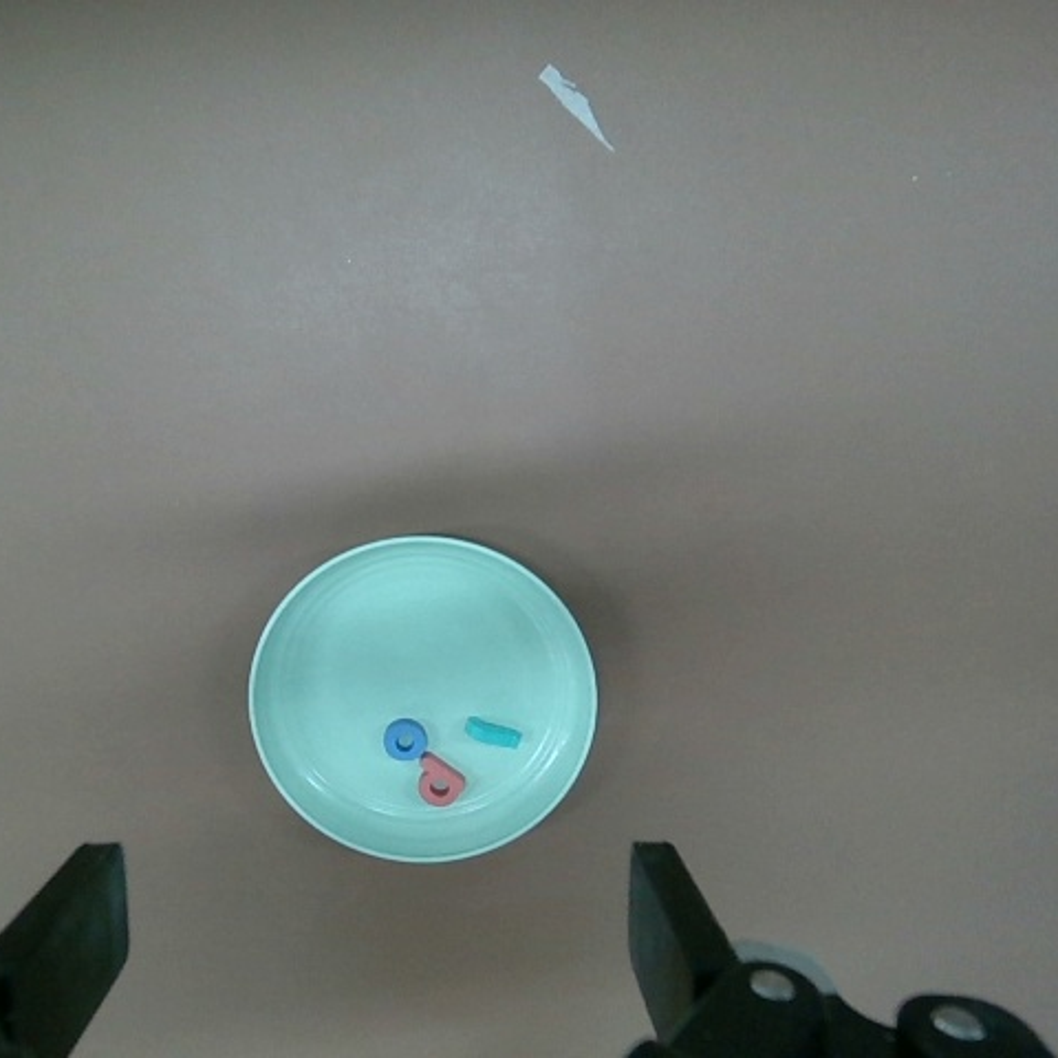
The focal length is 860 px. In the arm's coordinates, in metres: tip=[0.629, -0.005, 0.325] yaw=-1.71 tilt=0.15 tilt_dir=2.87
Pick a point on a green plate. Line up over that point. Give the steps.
Green plate: at (384, 640)
Going straight down, the gripper lands at: (426, 513)
Gap right in the image: about -0.026 m
Gap up in the image: about -0.074 m
Image right, in the arm's axes = (cos(yaw), sin(yaw)) = (cos(-1.71), sin(-1.71)) = (-0.139, -0.990)
Image up, in the arm's axes = (-sin(yaw), cos(yaw)) = (0.990, -0.139)
Move = gap right * image right + gap up * image up = -0.026 * (-0.139, -0.990) + (-0.074) * (0.990, -0.139) = (-0.070, 0.036) m
Goal = tip + move = (0.629, -0.005) + (-0.070, 0.036) = (0.559, 0.031) m
Distance to move = sqrt((-0.070)^2 + 0.036^2) = 0.079 m
Lined up to begin with (within 0.02 m)? 0.079 >= 0.02, so no
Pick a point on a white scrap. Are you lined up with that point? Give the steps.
White scrap: at (576, 104)
Going straight down, the gripper lands at: (426, 513)
Gap right in the image: about 0.082 m
Gap up in the image: about 0.215 m
Image right, in the arm's axes = (cos(yaw), sin(yaw)) = (cos(-1.71), sin(-1.71)) = (-0.139, -0.990)
Image up, in the arm's axes = (-sin(yaw), cos(yaw)) = (0.990, -0.139)
Move = gap right * image right + gap up * image up = 0.082 * (-0.139, -0.990) + 0.215 * (0.990, -0.139) = (0.201, -0.111) m
Goal = tip + move = (0.629, -0.005) + (0.201, -0.111) = (0.830, -0.116) m
Distance to move = sqrt(0.201^2 + (-0.111)^2) = 0.230 m
Lined up (within 0.02 m)? 0.230 >= 0.02, so no
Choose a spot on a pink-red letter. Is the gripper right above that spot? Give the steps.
Pink-red letter: at (444, 783)
Going straight down, the gripper lands at: (426, 513)
Gap right in the image: about 0.007 m
Gap up in the image: about -0.164 m
Image right, in the arm's axes = (cos(yaw), sin(yaw)) = (cos(-1.71), sin(-1.71)) = (-0.139, -0.990)
Image up, in the arm's axes = (-sin(yaw), cos(yaw)) = (0.990, -0.139)
Move = gap right * image right + gap up * image up = 0.007 * (-0.139, -0.990) + (-0.164) * (0.990, -0.139) = (-0.163, 0.016) m
Goal = tip + move = (0.629, -0.005) + (-0.163, 0.016) = (0.466, 0.011) m
Distance to move = sqrt((-0.163)^2 + 0.016^2) = 0.164 m
Lined up (within 0.02 m)? 0.164 >= 0.02, so no
